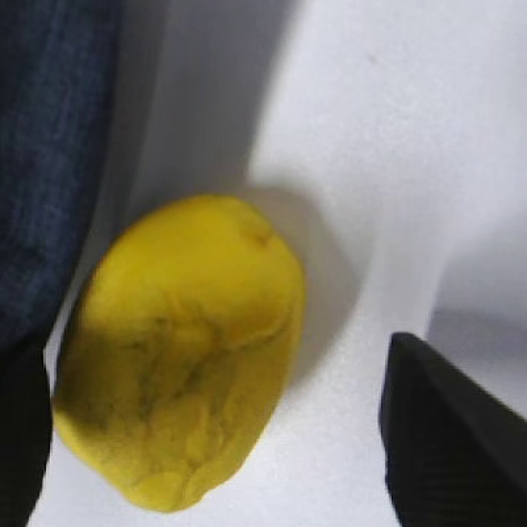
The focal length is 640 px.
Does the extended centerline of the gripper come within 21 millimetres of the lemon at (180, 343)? yes
